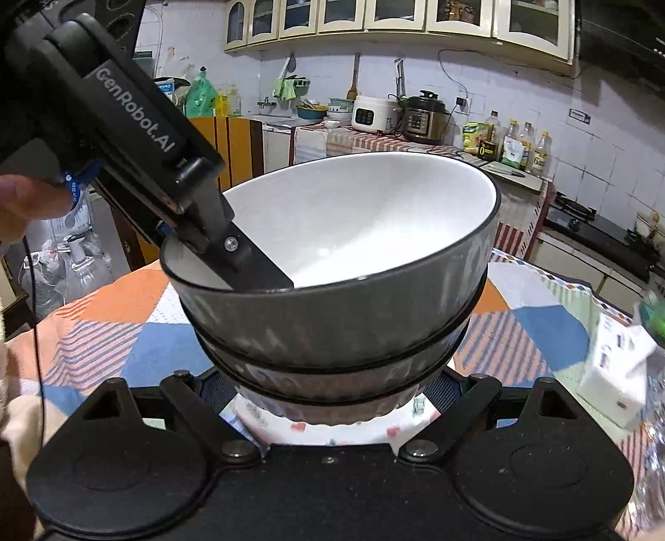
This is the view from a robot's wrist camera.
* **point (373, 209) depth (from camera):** 0.157 m
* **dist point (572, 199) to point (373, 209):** 1.599 m
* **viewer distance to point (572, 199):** 1.146 m
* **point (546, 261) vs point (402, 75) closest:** point (546, 261)
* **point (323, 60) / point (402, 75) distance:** 0.608 m
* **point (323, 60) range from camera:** 1.688 m
